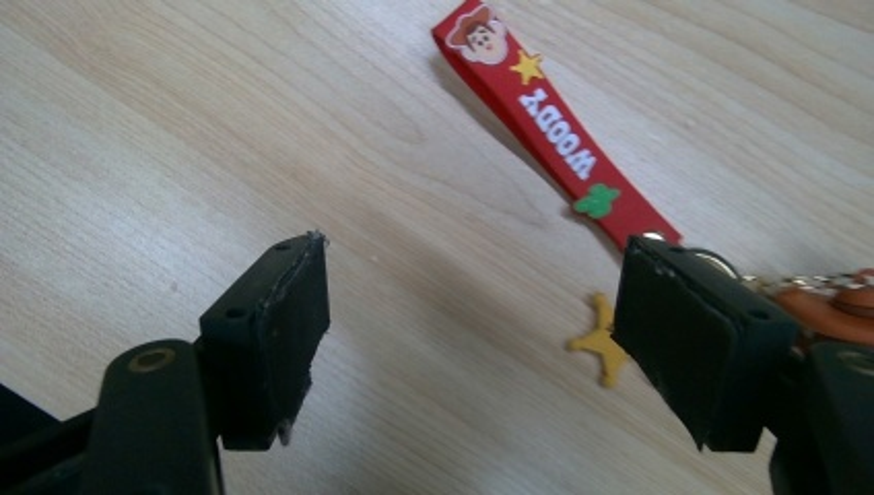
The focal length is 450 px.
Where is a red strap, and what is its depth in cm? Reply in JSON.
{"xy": [499, 69], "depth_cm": 13.5}
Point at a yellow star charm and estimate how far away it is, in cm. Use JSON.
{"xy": [596, 343], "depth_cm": 14.3}
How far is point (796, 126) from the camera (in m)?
0.153
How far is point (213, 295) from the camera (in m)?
0.141
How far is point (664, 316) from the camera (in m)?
0.082
